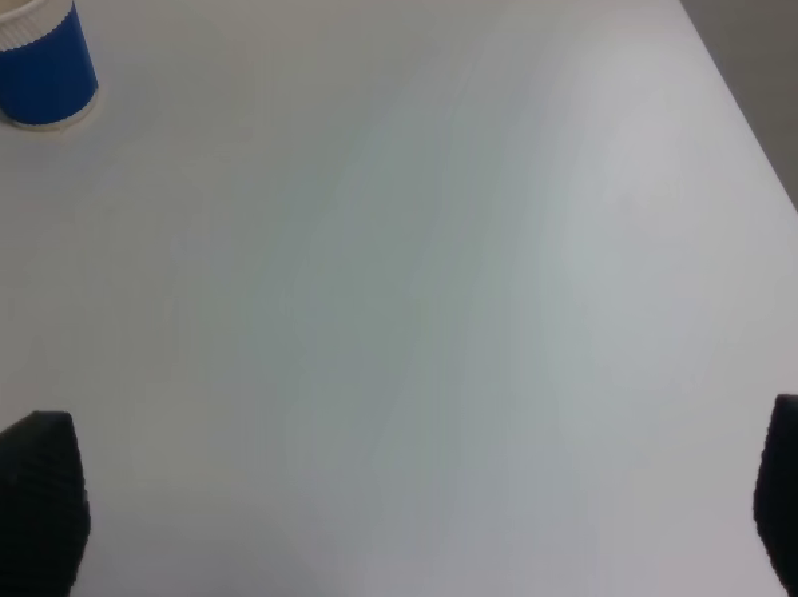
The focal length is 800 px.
Relative to the camera, the blue-and-white cup located at (28, 56) sits at a depth of 429 mm.
The gripper is lined up with the blue-and-white cup located at (28, 56) once it moves 199 mm to the left and 20 mm up.
